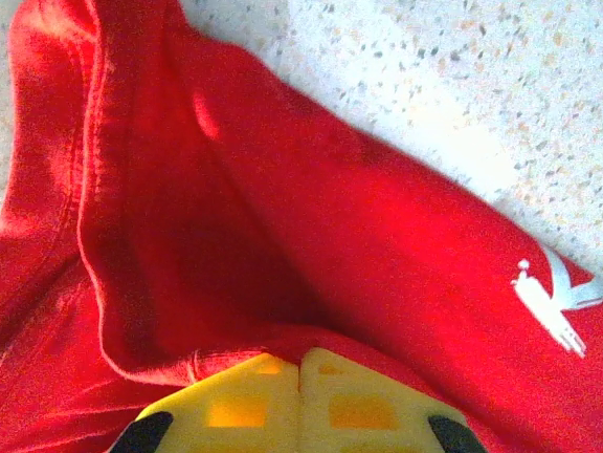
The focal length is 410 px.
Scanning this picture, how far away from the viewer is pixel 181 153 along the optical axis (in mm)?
125

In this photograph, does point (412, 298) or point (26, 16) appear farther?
point (412, 298)

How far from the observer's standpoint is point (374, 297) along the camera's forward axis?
0.16 m

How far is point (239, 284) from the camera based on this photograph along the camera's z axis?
0.15 meters

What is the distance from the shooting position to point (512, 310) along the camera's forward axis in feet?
0.57

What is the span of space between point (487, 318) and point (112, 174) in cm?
15.5

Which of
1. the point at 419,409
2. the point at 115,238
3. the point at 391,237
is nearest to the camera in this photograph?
the point at 419,409

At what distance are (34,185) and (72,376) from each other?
0.231ft

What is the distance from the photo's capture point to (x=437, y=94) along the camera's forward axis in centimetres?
14.0

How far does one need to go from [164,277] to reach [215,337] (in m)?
0.03

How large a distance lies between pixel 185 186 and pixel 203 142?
0.053ft

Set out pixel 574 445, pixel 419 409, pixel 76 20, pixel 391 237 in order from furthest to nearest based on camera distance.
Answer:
pixel 574 445 > pixel 391 237 > pixel 76 20 > pixel 419 409

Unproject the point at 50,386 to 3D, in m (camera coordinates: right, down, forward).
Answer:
(-0.089, 0.057, 0.143)

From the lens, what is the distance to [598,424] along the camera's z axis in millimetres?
219

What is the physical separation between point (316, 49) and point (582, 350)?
18.2cm

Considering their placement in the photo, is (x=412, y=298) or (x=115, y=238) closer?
(x=115, y=238)

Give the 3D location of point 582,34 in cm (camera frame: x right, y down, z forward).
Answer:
(9.7, -6.6, 13.9)

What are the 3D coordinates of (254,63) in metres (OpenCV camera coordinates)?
(-0.014, -0.047, 0.117)

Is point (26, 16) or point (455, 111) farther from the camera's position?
point (455, 111)

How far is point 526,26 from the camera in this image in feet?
0.44

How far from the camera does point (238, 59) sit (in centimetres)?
11.5

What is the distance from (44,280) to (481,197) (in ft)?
0.54

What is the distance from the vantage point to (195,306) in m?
0.14
